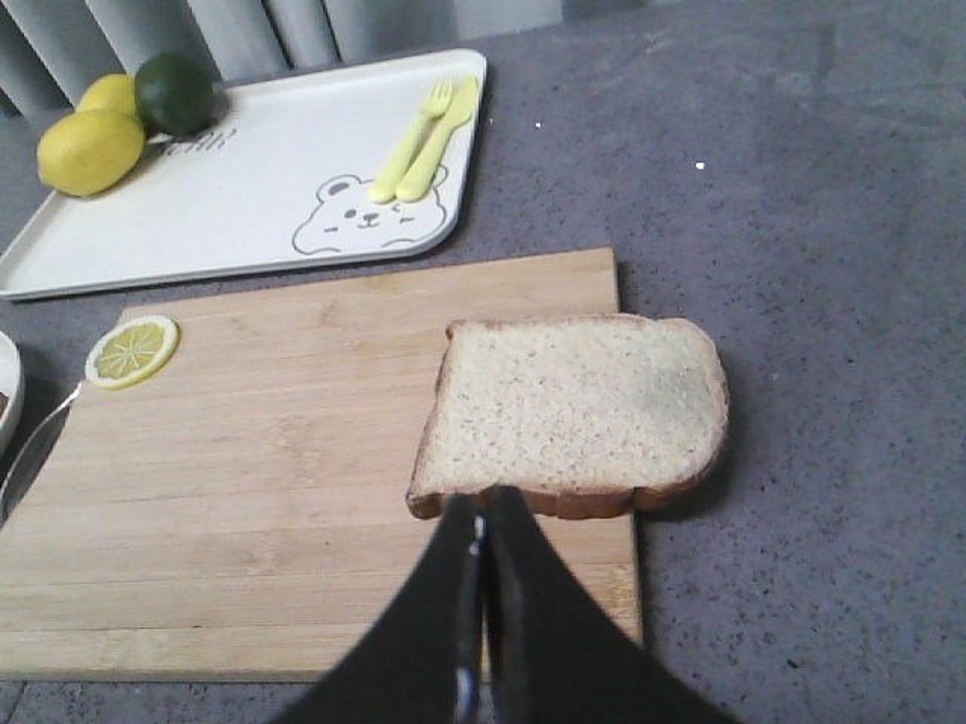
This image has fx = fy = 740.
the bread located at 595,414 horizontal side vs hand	Right
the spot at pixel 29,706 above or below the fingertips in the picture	Below
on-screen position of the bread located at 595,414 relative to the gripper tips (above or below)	Above
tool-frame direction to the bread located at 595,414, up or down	Down
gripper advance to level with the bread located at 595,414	0.205 metres
